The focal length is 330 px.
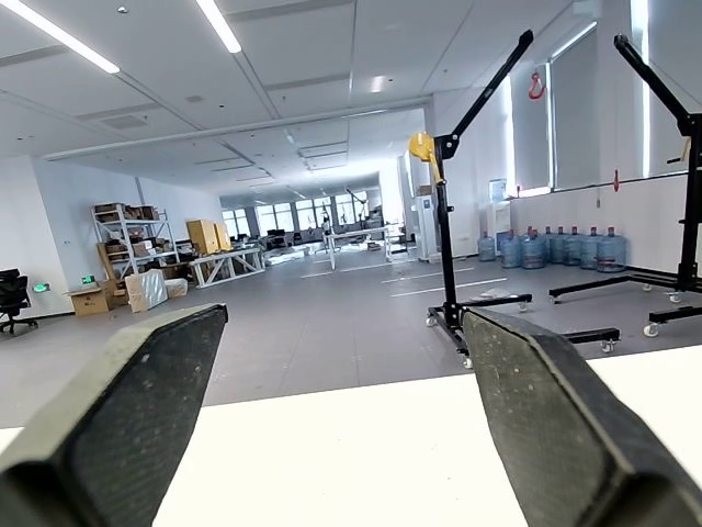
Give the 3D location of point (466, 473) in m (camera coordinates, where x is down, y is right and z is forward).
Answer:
(0.148, 0.093, 0.267)

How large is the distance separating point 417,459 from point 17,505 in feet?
0.961

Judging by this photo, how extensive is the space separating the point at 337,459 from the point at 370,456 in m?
0.030

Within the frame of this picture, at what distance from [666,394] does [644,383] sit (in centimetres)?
2.3

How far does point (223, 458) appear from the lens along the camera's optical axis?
0.330 m

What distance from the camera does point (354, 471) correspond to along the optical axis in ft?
0.941

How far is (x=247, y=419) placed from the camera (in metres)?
0.392

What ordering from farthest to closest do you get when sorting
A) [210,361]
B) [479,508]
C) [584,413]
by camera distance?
[479,508] → [210,361] → [584,413]

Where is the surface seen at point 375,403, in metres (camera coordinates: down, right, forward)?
(0.133, 0.029, 0.383)

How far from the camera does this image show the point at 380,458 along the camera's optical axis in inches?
11.71

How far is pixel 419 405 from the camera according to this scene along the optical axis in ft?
1.206

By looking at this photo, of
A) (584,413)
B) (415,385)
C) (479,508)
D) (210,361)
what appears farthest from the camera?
(415,385)

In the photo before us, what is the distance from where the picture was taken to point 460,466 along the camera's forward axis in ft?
0.901

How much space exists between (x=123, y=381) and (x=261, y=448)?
1.052ft

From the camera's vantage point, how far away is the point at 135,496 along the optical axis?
5.9 centimetres

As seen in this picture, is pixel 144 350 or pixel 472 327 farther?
pixel 472 327

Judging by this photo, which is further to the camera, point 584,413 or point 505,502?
point 505,502

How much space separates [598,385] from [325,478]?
279 millimetres

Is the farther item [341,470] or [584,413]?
[341,470]

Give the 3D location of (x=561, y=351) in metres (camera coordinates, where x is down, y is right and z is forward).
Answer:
(0.012, 0.039, 0.061)

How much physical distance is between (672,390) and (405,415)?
262 mm

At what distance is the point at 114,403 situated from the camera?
54 millimetres

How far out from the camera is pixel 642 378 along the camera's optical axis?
35.2 centimetres
